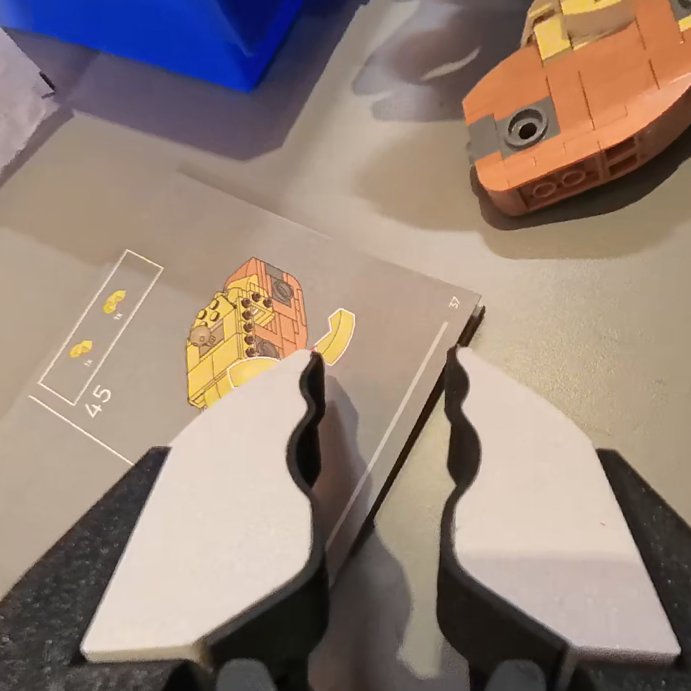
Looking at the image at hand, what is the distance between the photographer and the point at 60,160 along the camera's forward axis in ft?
0.734

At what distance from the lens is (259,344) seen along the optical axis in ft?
0.557

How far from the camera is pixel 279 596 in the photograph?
0.065 meters

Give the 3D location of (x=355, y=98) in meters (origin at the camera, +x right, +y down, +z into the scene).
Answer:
(0.005, -0.086, 0.196)

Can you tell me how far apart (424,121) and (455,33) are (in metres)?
0.037

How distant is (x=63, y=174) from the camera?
221 millimetres

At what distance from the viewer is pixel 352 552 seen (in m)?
0.142

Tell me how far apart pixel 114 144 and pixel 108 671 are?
205 millimetres

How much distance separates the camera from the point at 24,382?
19.1cm

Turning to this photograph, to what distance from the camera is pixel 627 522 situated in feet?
0.239

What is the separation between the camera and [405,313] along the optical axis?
0.160 metres

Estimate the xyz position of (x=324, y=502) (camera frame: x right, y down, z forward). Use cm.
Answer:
(-0.6, 4.6, 14.7)

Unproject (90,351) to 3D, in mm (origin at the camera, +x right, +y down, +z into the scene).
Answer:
(-85, 4, 186)

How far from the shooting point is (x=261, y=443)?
0.094 m
